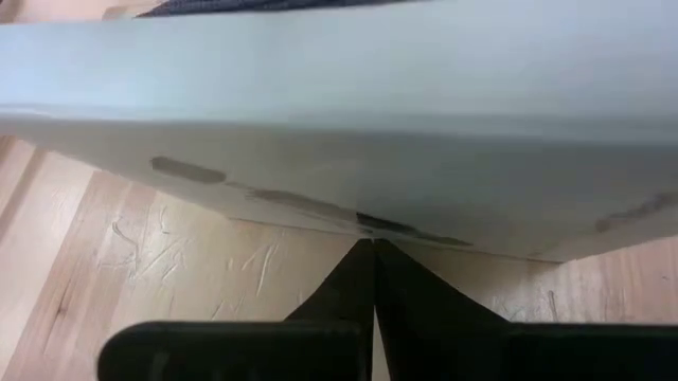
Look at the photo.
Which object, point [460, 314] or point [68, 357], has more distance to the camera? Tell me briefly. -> Point [68, 357], by depth.
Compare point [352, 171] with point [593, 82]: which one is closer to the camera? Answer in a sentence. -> That would be point [593, 82].
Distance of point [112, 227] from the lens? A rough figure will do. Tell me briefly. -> 140 millimeters.
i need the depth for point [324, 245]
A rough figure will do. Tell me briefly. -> Looks like 116 millimeters.
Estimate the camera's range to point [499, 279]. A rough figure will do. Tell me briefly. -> 100 millimeters, roughly.
